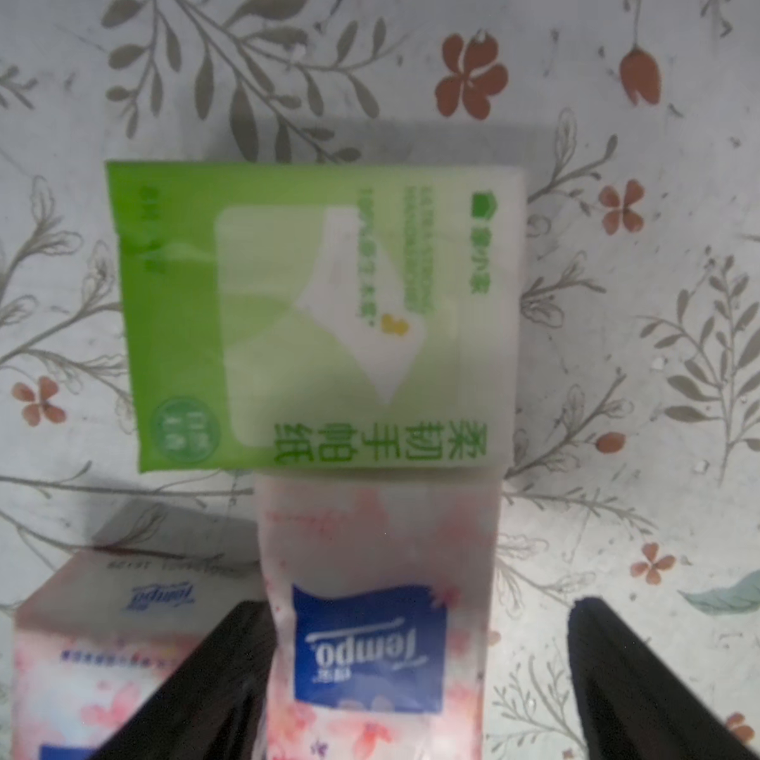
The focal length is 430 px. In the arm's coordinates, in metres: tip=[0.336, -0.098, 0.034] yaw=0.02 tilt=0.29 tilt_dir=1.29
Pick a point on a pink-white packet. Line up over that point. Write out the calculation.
Pink-white packet: pixel (379, 552)
Spot straight below the gripper: (414, 621)
Offset right in the picture ≈ -0.008 m
Offset up in the picture ≈ 0.020 m
Picture right, in the arm's axes = (cos(yaw), sin(yaw)) = (cos(0.02), sin(0.02)) = (1.000, 0.020)
Picture up, in the arm's axes = (-sin(yaw), cos(yaw)) = (-0.020, 1.000)
Move = offset right × picture right + offset up × picture up = -0.008 × (1.000, 0.020) + 0.020 × (-0.020, 1.000) = (-0.008, 0.020) m
New position = tip + move = (0.336, -0.098) + (-0.008, 0.020) = (0.328, -0.078) m
Distance to move = √((-0.008)² + 0.020²) = 0.022 m
Lined up before moving (within 0.02 m)? 0.022 ≥ 0.02, so no
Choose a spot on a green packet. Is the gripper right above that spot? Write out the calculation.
Green packet: pixel (324, 289)
Spot straight below the gripper: (414, 621)
Offset right in the picture ≈ -0.017 m
Offset up in the picture ≈ 0.068 m
Picture right, in the arm's axes = (cos(yaw), sin(yaw)) = (cos(0.02), sin(0.02)) = (1.000, 0.020)
Picture up, in the arm's axes = (-sin(yaw), cos(yaw)) = (-0.020, 1.000)
Move = offset right × picture right + offset up × picture up = -0.017 × (1.000, 0.020) + 0.068 × (-0.020, 1.000) = (-0.018, 0.068) m
New position = tip + move = (0.336, -0.098) + (-0.018, 0.068) = (0.318, -0.030) m
Distance to move = √((-0.018)² + 0.068²) = 0.070 m
Lined up (within 0.02 m)? 0.070 ≥ 0.02, so no
